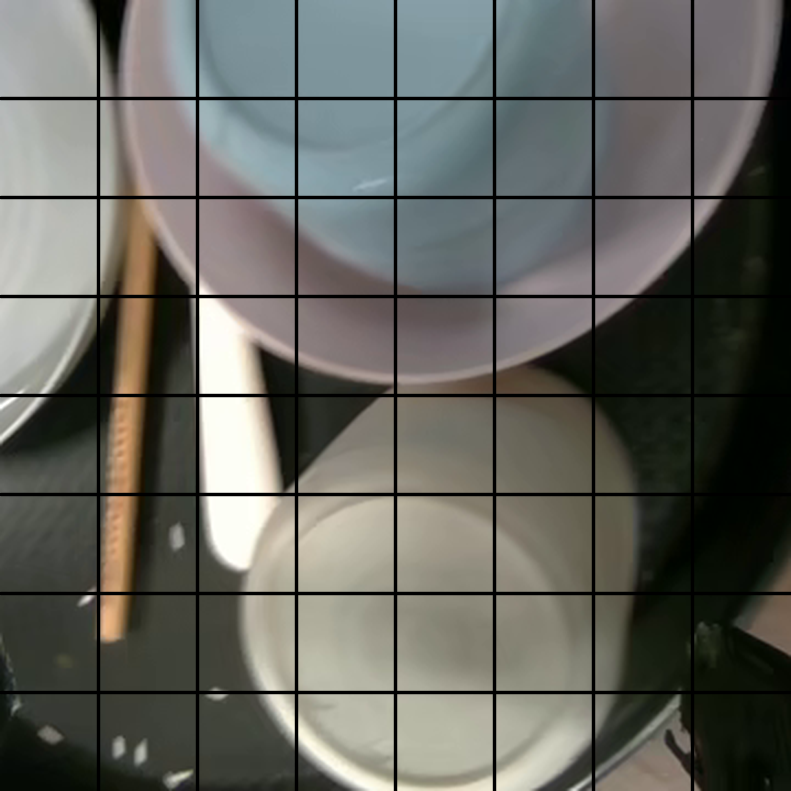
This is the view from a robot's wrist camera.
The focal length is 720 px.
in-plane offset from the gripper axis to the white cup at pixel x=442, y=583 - 1.4 centimetres right; 0.4 centimetres up
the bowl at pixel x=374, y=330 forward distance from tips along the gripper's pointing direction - 8.0 centimetres
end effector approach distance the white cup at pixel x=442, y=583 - 1.0 centimetres
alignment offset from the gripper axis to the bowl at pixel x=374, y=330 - 0.6 centimetres right; 1.7 centimetres up
